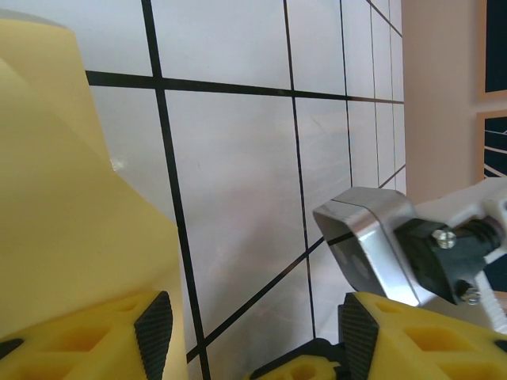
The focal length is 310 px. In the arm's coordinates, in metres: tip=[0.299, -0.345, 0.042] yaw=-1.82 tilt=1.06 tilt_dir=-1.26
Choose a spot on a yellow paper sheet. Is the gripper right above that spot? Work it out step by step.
Yellow paper sheet: pixel (85, 243)
Spot straight below the gripper: (179, 288)
Gap right in the image ≈ -0.036 m
Gap up in the image ≈ 0.020 m
Image right, in the arm's axes = (cos(yaw), sin(yaw)) = (cos(-1.82), sin(-1.82)) = (-0.247, -0.969)
Image up, in the arm's axes = (-sin(yaw), cos(yaw)) = (0.969, -0.247)
Move = gap right · image right + gap up · image up = -0.036 · (-0.247, -0.969) + 0.020 · (0.969, -0.247) = (0.028, 0.030) m
New position = tip + move = (0.299, -0.345) + (0.028, 0.030) = (0.327, -0.315) m
Distance to move = √(0.028² + 0.030²) = 0.041 m
Lined up (within 0.02 m)? 0.041 ≥ 0.02, so no
